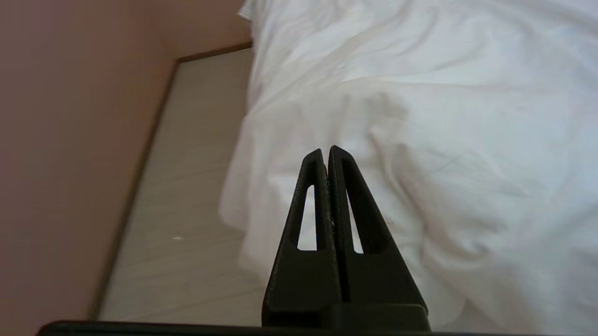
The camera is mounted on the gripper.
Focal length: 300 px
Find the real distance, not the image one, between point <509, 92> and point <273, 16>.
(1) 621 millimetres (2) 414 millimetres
(1)
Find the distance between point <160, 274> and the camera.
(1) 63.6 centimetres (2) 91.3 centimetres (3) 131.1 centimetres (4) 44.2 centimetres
(2)
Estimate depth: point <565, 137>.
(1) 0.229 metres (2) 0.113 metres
(1)
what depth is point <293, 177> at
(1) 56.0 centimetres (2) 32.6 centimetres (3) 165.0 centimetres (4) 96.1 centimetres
(2)
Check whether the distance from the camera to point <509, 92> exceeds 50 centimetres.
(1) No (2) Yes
(1)
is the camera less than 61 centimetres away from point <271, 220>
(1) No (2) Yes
(2)
